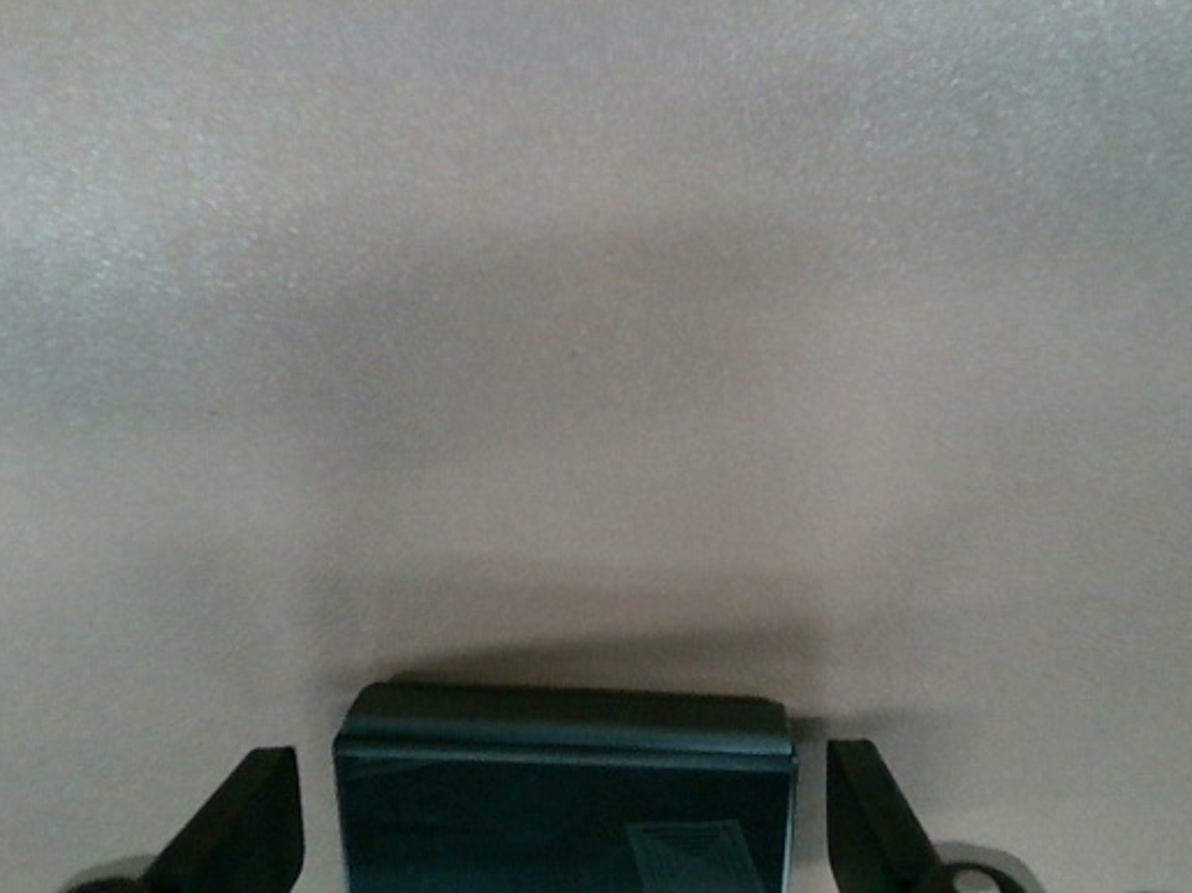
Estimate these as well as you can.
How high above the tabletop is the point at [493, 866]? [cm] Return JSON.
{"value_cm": 1.7}

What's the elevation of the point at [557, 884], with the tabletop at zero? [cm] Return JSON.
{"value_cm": 1.7}

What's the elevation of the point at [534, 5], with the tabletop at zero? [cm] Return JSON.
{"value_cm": 0.0}

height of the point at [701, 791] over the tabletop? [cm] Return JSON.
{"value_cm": 1.6}

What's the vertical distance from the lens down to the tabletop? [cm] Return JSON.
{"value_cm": 13.3}

